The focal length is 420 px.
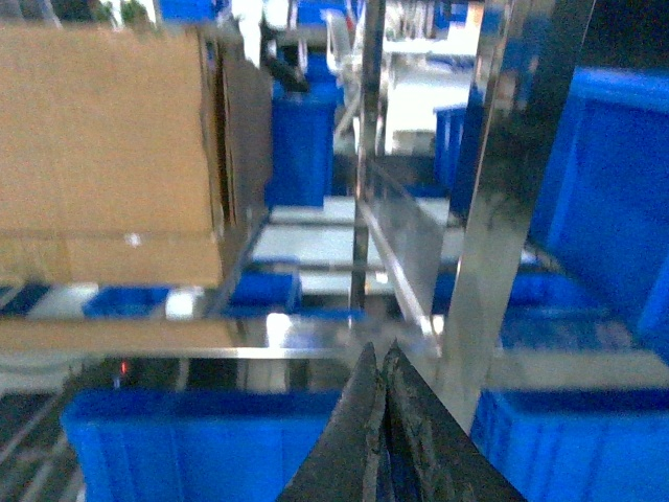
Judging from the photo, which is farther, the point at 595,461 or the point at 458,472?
the point at 595,461

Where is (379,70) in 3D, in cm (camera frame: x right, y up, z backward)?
(7.2, 35.2, -79.1)

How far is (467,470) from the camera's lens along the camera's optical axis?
0.064m

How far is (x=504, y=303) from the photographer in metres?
0.315

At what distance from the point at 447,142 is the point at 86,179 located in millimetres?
708

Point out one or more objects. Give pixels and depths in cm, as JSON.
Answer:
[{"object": "box", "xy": [105, 145], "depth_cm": 31.9}]

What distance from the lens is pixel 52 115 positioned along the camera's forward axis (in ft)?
1.012

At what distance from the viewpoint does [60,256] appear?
34.6 cm

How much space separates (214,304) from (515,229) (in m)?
0.274

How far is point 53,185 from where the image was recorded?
325 mm

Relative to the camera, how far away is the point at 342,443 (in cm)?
6.7

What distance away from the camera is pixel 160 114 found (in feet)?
1.033

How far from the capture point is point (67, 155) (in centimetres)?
31.8

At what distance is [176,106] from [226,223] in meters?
0.104

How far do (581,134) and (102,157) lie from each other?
41.8 cm

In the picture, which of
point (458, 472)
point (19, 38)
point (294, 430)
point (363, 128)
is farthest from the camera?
point (363, 128)

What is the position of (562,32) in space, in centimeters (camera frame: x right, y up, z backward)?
(12.0, 12.2, -22.7)

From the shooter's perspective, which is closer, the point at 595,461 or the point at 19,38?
the point at 19,38
